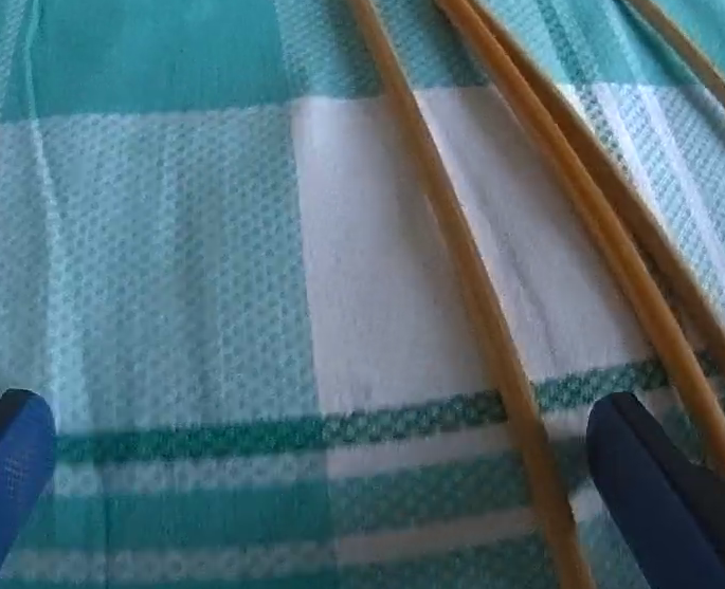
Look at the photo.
Guess how far the point at x=159, y=186 is from the lens. (Unit: inches)

approx. 5.4 inches

What's the distance to the point at x=531, y=429 from the camera position in inches?

approx. 4.8 inches

Does the point at x=576, y=238 appear deeper in the image than the point at x=687, y=91?

no

Where along the depth axis is the point at x=673, y=137, counting from the camera in inches?

approx. 6.2 inches

Say the depth of the point at x=2, y=225. (Unit: inches)

approx. 5.1 inches

How far is the point at x=459, y=462 from where the picture was taken in inches?

approx. 4.7 inches

Kindly provide the distance between the point at x=459, y=462 and the point at x=673, y=137. (Unit: inches)

approx. 4.1 inches

